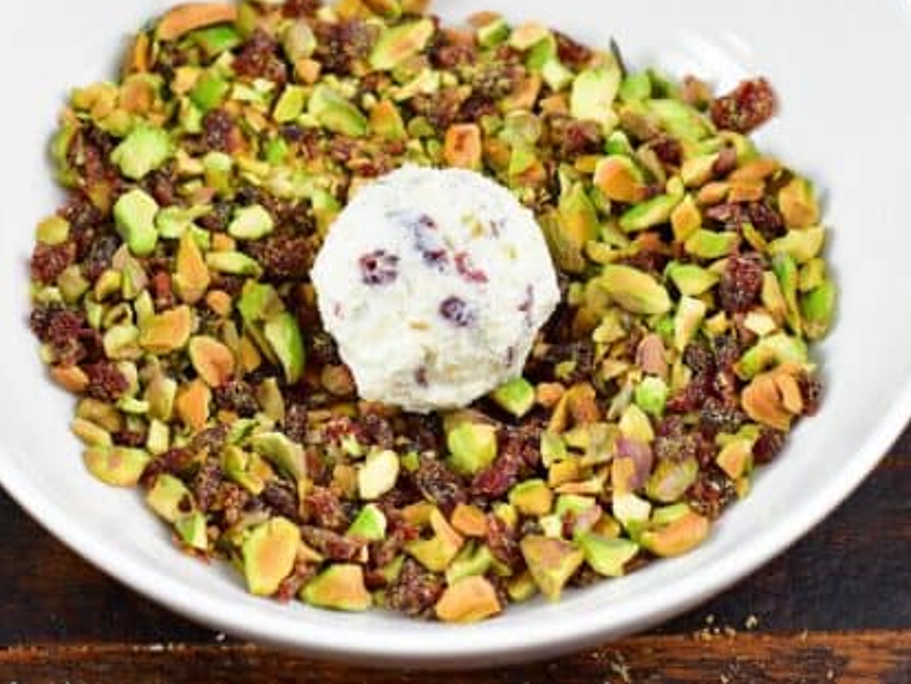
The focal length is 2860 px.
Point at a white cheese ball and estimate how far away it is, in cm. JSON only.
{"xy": [433, 287], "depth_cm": 49.3}
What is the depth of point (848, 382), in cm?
49.5
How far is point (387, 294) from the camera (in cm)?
49.4
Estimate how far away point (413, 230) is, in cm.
49.7
